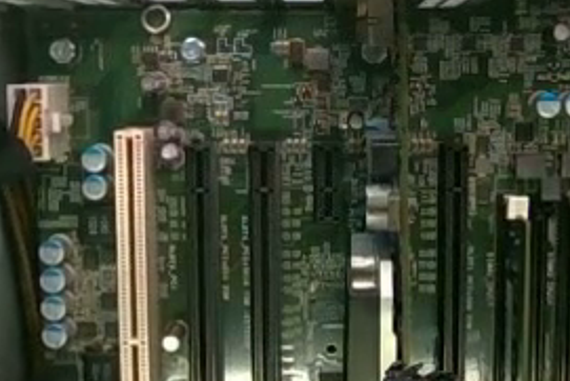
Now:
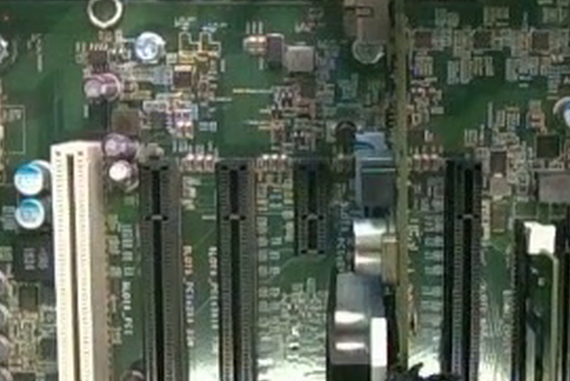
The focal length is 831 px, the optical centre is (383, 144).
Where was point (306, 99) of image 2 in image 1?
[322, 93]
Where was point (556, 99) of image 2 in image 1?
[530, 93]
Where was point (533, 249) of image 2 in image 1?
[510, 215]
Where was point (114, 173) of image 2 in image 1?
[165, 153]
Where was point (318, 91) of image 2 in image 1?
[333, 86]
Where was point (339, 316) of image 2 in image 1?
[355, 259]
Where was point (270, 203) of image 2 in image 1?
[292, 179]
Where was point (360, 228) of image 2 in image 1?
[370, 191]
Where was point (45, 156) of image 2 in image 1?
[107, 140]
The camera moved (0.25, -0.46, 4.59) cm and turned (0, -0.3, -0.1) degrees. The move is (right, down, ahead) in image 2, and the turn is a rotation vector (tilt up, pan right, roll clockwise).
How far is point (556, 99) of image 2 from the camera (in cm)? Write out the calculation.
Same point in image 1: (530, 93)
Lens distortion: small
Corrected for the turn = (530, 93) rotated by (0, 0.3, 0.1) degrees = (535, 93)
Shift in x = 535 − 556 = -21 px
Pixels from centre = 535 − 383 = 152 px
Depth = (focal length × move right − pixels from centre × move ahead) ÷ shift = (831 × 0.25 − 152 × 4.59) ÷ (-21) = (207.75 − 697.68) ÷ (-21) = -489.93 ÷ (-21) = 23.3 cm
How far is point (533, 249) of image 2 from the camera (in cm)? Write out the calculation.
Same point in image 1: (510, 215)
Lens distortion: small
Corrected for the turn = (510, 215) rotated by (0, 0.3, 0.1) degrees = (514, 215)
Shift in y = 215 − 249 = -34 px
Pixels from centre = 215 − 144 = 71 px
Depth = (focal length × move down − pixels from centre × move ahead) ÷ shift = (831 × (-0.46) − 71 × 4.59) ÷ (-34) = (-382.26 − 325.89) ÷ (-34) = -708.15 ÷ (-34) = 20.8 cm
